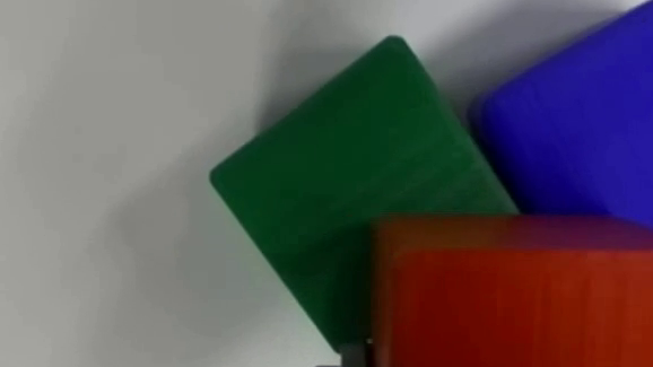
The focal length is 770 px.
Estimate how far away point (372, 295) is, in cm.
16.5
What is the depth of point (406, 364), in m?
0.119
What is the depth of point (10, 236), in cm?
22.2
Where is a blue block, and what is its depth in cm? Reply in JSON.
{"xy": [626, 132], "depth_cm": 15.3}
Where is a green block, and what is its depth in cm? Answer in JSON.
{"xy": [369, 155], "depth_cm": 15.8}
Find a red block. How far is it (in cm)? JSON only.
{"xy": [550, 316], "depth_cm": 11.6}
